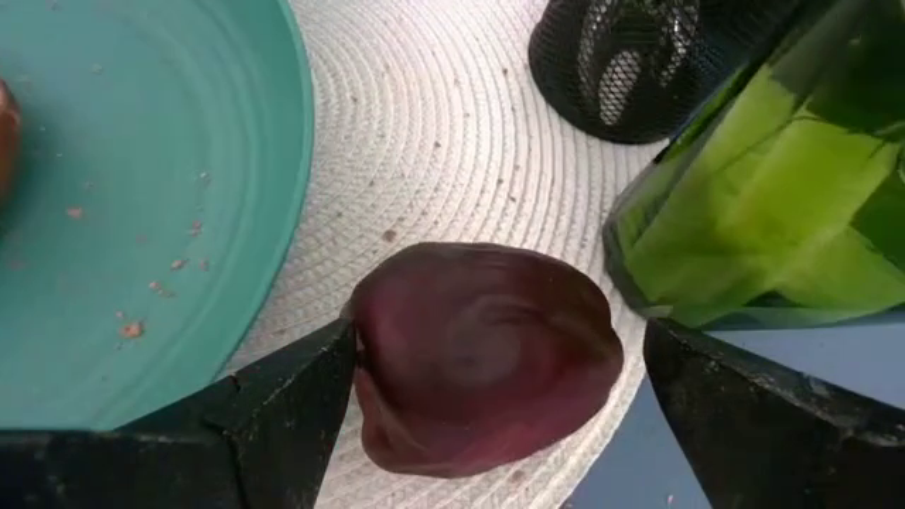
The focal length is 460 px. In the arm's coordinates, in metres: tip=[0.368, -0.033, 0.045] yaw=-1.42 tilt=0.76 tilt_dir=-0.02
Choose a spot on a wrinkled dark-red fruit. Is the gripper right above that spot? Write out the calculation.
Wrinkled dark-red fruit: at (484, 355)
Where the gripper would land: (499, 335)
Gap right in the image: about -0.005 m
Gap up in the image: about -0.006 m
Image right, in the arm's axes = (cos(yaw), sin(yaw)) = (cos(-1.42), sin(-1.42)) = (0.150, -0.989)
Image up, in the arm's axes = (-sin(yaw), cos(yaw)) = (0.989, 0.150)
Move = gap right * image right + gap up * image up = -0.005 * (0.150, -0.989) + (-0.006) * (0.989, 0.150) = (-0.007, 0.004) m
Target = tip + move = (0.368, -0.033) + (-0.007, 0.004) = (0.361, -0.029) m
Distance to move = sqrt((-0.007)^2 + 0.004^2) = 0.008 m
Lined up (within 0.02 m)? 0.008 < 0.02, so yes
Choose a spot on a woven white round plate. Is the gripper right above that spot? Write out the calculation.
Woven white round plate: at (426, 142)
Where the gripper would land: (499, 335)
Gap right in the image: about -0.015 m
Gap up in the image: about 0.088 m
Image right, in the arm's axes = (cos(yaw), sin(yaw)) = (cos(-1.42), sin(-1.42)) = (0.150, -0.989)
Image up, in the arm's axes = (-sin(yaw), cos(yaw)) = (0.989, 0.150)
Move = gap right * image right + gap up * image up = -0.015 * (0.150, -0.989) + 0.088 * (0.989, 0.150) = (0.085, 0.028) m
Target = tip + move = (0.368, -0.033) + (0.085, 0.028) = (0.453, -0.005) m
Distance to move = sqrt(0.085^2 + 0.028^2) = 0.089 m
Lined up (within 0.02 m)? 0.089 >= 0.02, so no
